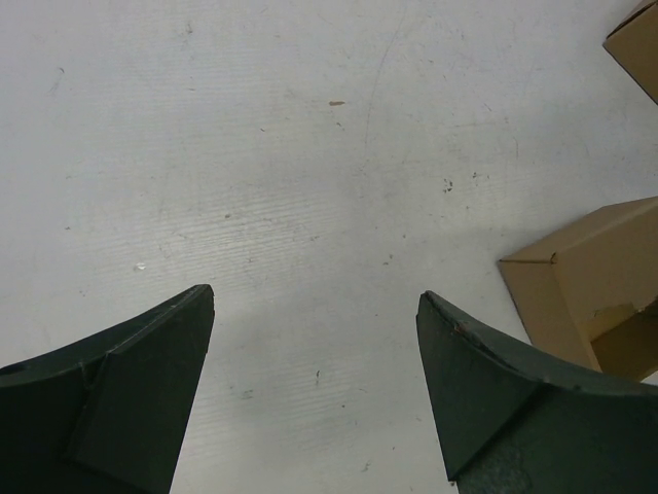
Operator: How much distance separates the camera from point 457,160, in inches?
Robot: The z-distance from the camera to point 457,160 is 13.1 in.
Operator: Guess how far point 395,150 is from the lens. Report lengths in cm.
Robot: From the lens, point 395,150 is about 32.5 cm away.
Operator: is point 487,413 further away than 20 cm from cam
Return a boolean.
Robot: False
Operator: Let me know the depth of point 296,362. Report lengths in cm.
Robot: The range from the camera to point 296,362 is 29.9 cm.
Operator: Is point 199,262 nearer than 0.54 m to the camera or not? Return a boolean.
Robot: True
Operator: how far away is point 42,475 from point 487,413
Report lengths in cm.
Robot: The distance from point 487,413 to point 42,475 is 8.2 cm.
